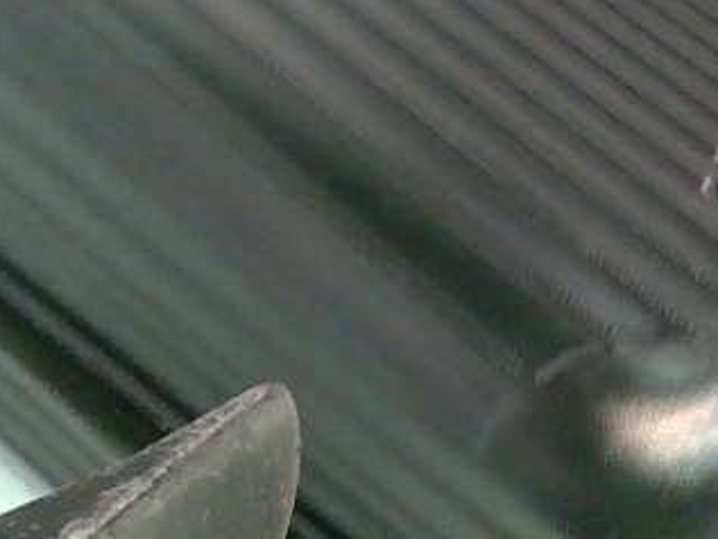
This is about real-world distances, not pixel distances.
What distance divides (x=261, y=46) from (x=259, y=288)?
6.4cm

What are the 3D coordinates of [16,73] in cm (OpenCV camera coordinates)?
(-8.5, -5.0, 28.0)

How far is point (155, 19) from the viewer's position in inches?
10.60

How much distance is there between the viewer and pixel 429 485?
24.3cm

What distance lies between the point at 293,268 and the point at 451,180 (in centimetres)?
4.5

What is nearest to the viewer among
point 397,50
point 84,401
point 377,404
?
point 377,404

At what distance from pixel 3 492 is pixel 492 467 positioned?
0.741ft

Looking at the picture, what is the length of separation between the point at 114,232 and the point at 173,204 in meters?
0.02

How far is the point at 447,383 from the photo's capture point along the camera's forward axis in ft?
0.76

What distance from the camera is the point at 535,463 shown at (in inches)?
8.87

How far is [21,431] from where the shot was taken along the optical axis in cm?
36.1

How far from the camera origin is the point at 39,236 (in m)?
0.30

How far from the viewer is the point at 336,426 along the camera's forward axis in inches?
10.03

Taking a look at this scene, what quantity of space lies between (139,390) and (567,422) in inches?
5.22

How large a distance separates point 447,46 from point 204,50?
64mm

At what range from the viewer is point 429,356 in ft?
0.77

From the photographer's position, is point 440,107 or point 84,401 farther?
point 84,401

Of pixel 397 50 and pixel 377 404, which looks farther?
pixel 397 50

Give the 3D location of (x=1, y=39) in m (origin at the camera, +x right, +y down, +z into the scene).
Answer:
(-0.089, -0.059, 0.280)

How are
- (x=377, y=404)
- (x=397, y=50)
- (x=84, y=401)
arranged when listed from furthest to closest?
(x=84, y=401) → (x=397, y=50) → (x=377, y=404)

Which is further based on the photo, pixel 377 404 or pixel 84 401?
pixel 84 401

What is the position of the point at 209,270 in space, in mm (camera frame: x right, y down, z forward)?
(-36, 1, 263)

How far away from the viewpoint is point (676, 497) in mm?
224
